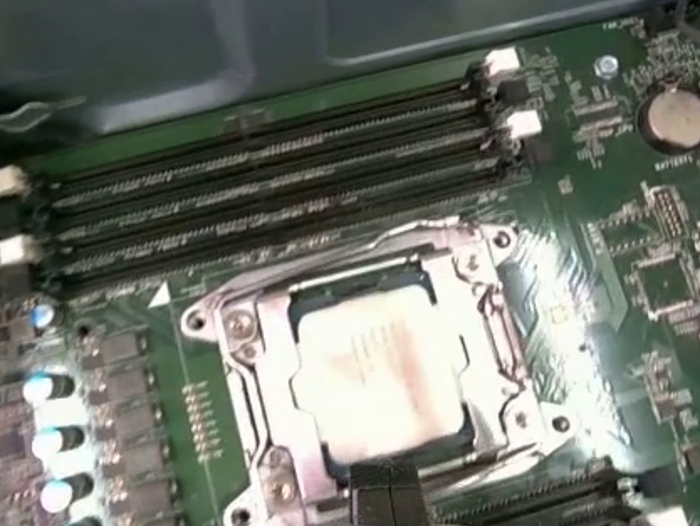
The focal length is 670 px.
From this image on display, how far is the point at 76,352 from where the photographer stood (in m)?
0.192

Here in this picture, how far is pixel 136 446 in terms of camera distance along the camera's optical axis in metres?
0.184

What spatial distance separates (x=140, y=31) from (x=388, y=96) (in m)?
0.078

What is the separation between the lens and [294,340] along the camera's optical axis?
190mm

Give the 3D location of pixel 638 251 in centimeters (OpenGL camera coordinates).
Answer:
(8.9, 0.4, -20.6)

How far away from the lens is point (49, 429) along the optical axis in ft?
0.593

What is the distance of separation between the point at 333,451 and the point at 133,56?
4.68 inches

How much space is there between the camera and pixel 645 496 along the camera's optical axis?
18.2cm

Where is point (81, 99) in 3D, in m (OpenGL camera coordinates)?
(-0.077, 0.047, -0.188)

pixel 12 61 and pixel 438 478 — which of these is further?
pixel 438 478

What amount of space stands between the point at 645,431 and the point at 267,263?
121 millimetres

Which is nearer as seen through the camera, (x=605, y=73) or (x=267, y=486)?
(x=267, y=486)

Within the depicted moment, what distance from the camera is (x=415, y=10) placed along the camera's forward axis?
0.607 ft

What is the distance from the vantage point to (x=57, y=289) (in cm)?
18.7

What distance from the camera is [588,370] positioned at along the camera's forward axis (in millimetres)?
198

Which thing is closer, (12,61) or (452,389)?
(12,61)

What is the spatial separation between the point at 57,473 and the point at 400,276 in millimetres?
110

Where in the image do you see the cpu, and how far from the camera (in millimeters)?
(368, 377), 187 millimeters
